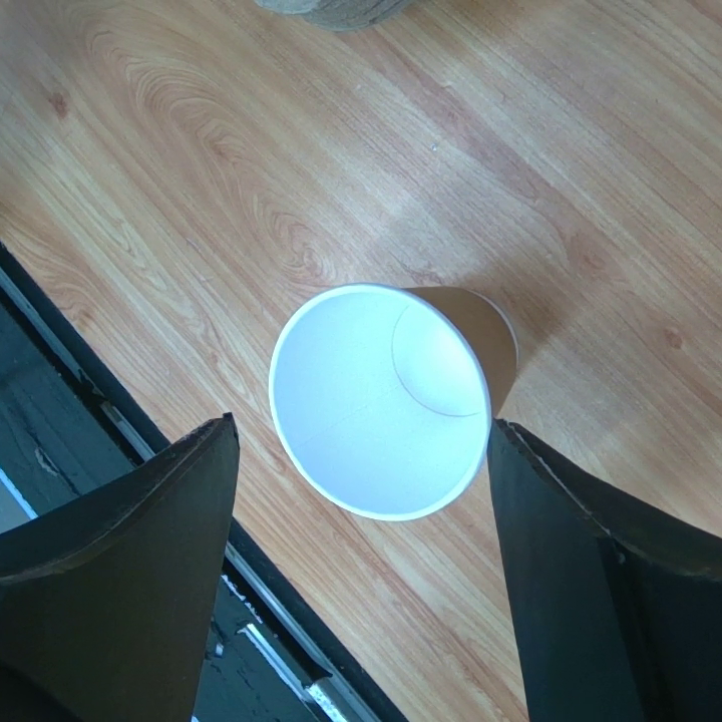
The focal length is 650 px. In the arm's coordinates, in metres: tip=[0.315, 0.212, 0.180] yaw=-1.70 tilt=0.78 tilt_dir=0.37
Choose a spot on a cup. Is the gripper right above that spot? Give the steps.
Cup: at (395, 357)
Where the gripper would land: (486, 349)
Offset right in the image ≈ -0.062 m
Offset up in the image ≈ -0.019 m
Image right, in the arm's axes = (cos(yaw), sin(yaw)) = (cos(-1.70), sin(-1.70)) = (-0.129, -0.992)
Image up, in the arm's axes = (-sin(yaw), cos(yaw)) = (0.992, -0.129)
Move = offset right × image right + offset up × image up = -0.062 × (-0.129, -0.992) + (-0.019) × (0.992, -0.129) = (-0.011, 0.064) m
Goal = tip + move = (0.315, 0.212) + (-0.011, 0.064) = (0.304, 0.276) m
Length of the move = √((-0.011)² + 0.064²) = 0.065 m
Lined up (within 0.02 m)? 0.065 ≥ 0.02, so no
